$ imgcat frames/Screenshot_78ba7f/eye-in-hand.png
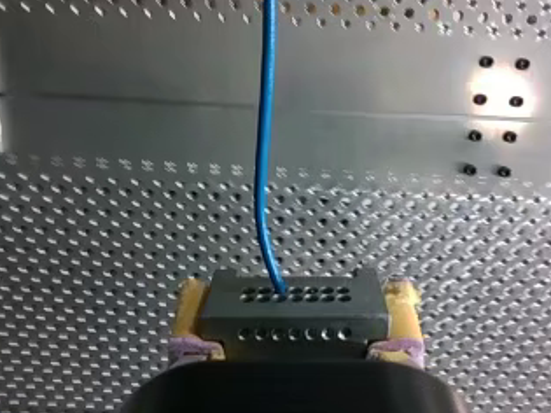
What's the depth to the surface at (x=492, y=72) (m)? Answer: 0.446 m
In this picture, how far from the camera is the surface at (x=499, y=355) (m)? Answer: 0.518 m
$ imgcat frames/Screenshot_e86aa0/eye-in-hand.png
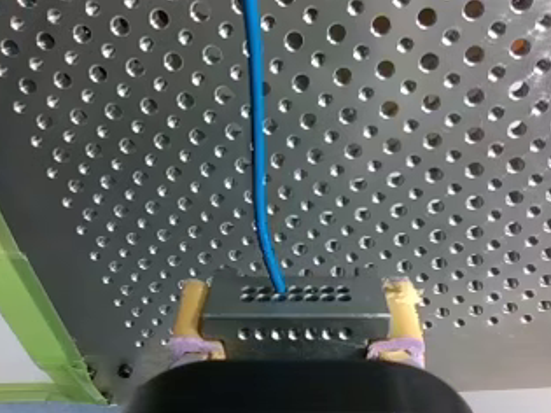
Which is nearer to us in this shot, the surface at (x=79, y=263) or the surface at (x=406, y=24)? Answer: the surface at (x=406, y=24)
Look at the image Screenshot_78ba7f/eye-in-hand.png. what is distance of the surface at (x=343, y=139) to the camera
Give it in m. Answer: 0.465 m
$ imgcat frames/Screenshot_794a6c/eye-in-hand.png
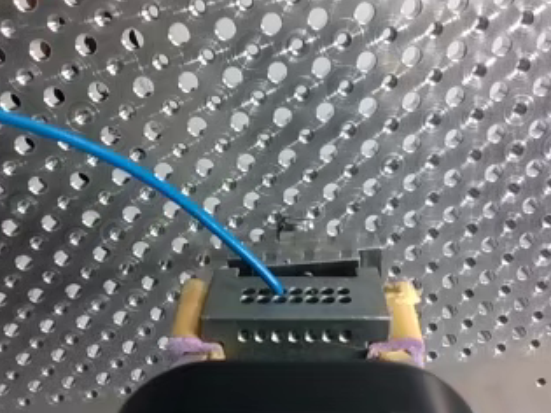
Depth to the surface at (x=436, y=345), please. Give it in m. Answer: 0.304 m
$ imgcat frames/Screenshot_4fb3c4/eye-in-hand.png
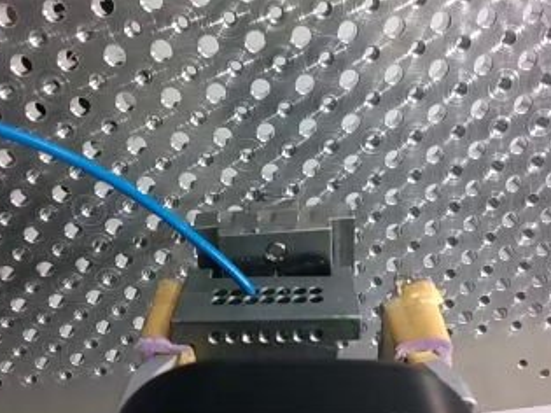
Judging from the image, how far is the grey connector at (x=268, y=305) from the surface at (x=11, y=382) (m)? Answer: 0.248 m
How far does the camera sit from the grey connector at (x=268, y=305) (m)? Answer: 0.124 m
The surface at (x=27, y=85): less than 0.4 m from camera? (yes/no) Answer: yes
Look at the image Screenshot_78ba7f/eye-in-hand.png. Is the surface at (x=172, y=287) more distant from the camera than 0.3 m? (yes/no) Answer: yes
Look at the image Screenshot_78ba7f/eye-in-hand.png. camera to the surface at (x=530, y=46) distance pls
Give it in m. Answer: 0.439 m
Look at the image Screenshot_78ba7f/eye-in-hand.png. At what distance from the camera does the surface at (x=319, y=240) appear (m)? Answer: 0.495 m
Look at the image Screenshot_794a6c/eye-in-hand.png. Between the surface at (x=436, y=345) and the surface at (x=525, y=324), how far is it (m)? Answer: 0.052 m
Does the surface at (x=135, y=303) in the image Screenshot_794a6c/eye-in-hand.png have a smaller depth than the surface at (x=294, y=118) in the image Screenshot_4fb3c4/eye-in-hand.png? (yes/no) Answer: no
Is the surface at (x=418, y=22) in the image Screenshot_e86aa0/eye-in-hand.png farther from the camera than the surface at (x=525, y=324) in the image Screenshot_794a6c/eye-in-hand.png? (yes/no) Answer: no
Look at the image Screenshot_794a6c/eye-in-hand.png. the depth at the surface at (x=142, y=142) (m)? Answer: 0.250 m
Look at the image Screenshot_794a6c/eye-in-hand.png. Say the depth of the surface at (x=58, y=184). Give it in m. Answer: 0.258 m
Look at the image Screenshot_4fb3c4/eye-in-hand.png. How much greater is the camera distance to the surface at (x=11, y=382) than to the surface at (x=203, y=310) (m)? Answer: 0.177 m
